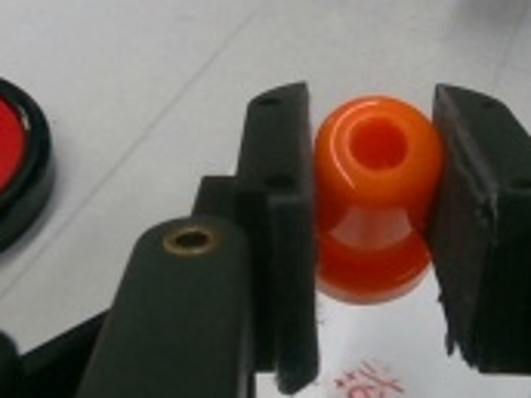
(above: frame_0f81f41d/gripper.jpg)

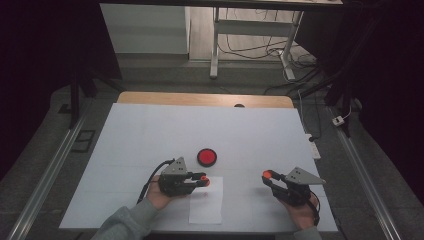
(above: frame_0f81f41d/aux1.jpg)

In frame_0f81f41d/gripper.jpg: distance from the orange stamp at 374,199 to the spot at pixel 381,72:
15.3cm
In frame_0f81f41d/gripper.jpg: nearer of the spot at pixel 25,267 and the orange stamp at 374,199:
the orange stamp at 374,199
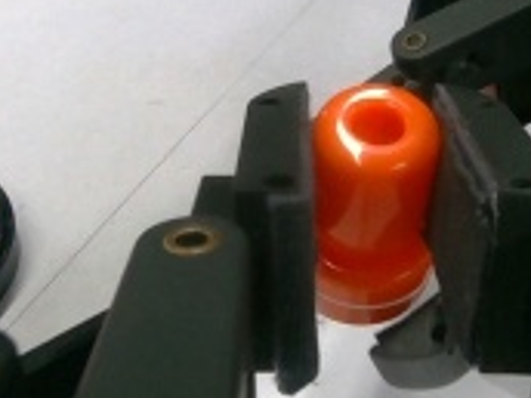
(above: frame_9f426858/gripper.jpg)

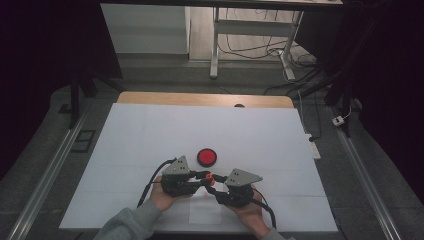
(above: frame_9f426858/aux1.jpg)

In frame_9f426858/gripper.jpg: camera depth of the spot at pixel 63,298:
19.5cm
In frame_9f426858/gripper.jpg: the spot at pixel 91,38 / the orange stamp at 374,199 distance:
21.0cm
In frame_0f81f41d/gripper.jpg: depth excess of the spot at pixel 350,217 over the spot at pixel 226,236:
2.2cm
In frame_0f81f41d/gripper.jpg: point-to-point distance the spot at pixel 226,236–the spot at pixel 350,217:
2.8cm
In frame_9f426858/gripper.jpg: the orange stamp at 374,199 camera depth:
10.0cm
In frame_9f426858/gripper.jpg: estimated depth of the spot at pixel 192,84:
26.7cm
